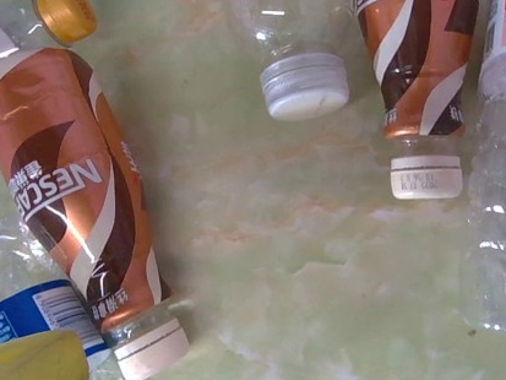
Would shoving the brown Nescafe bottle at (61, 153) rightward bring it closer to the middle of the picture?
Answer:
Yes
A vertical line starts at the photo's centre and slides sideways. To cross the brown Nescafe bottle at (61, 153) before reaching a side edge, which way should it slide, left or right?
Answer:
Left
